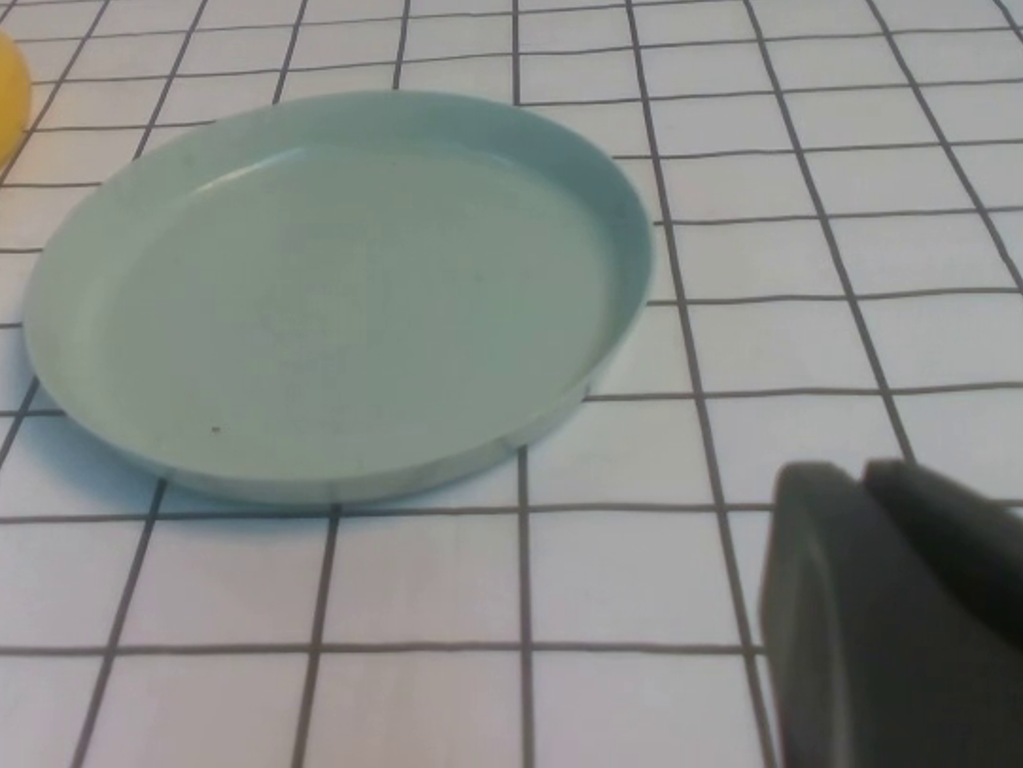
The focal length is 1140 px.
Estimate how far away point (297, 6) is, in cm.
52.5
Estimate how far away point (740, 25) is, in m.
0.478
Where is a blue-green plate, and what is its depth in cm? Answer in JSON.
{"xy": [333, 299], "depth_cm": 36.0}
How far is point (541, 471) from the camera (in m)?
0.305
